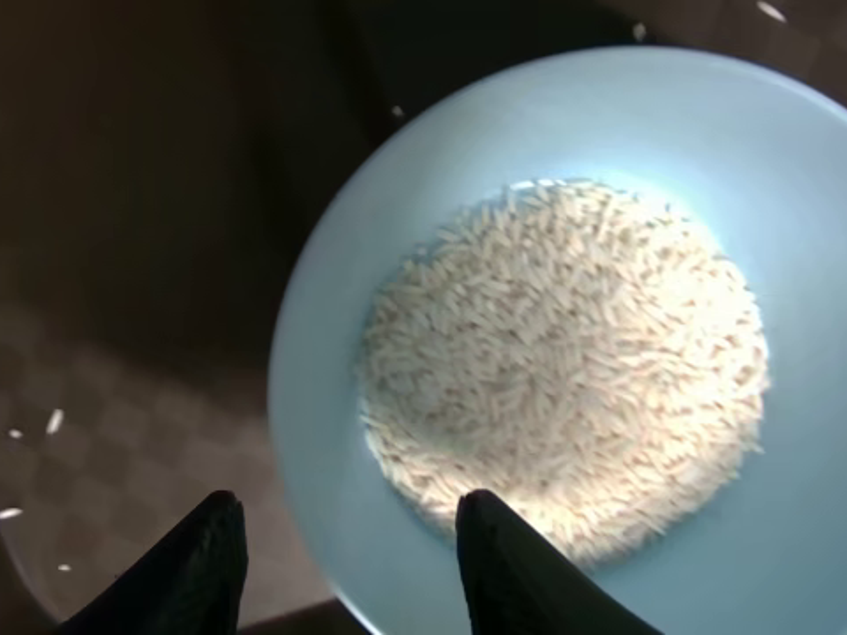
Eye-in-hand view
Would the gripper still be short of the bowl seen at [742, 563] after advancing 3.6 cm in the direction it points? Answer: nope
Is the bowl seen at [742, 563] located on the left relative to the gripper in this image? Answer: nope
